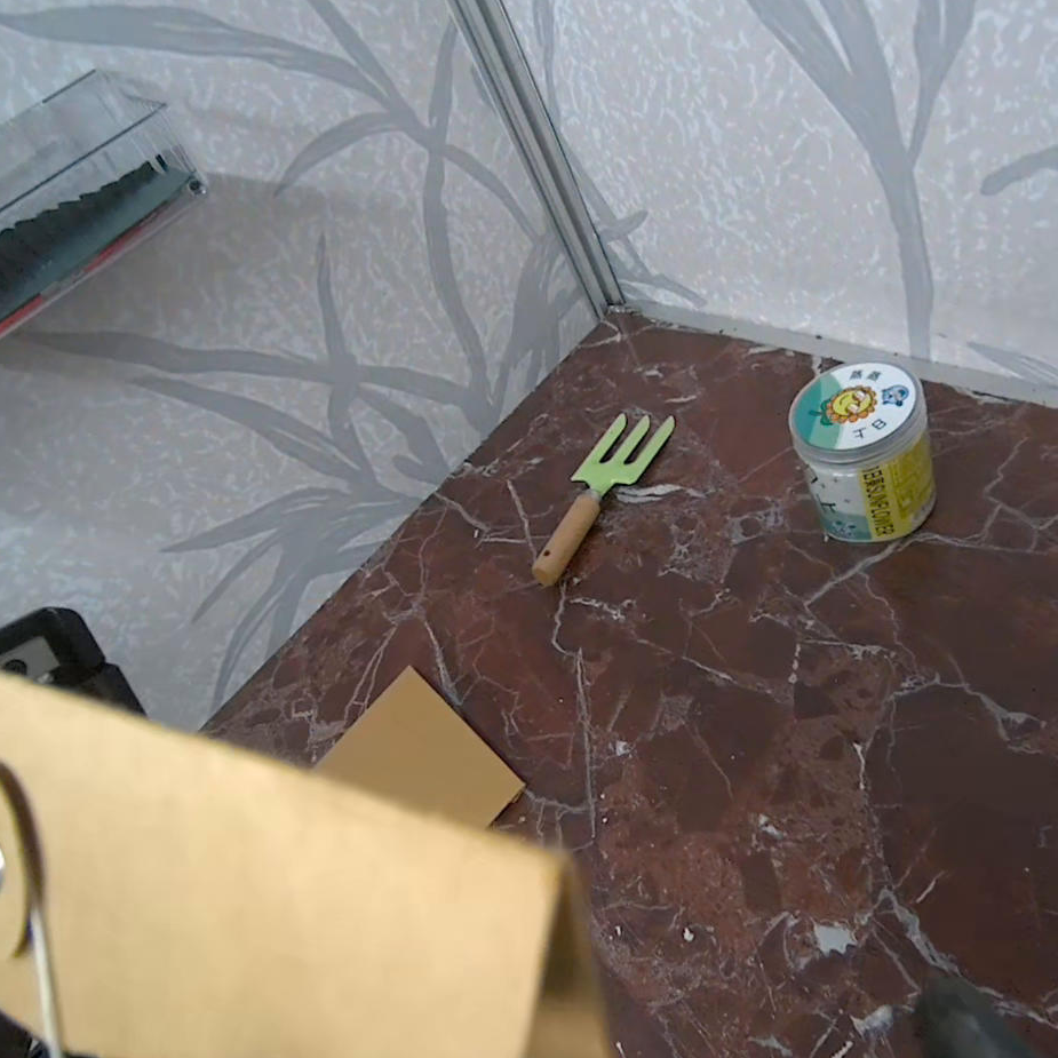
object width the small labelled jar at (864, 410) - 7.8 centimeters
the small labelled jar at (864, 410) camera distance - 49.0 centimeters
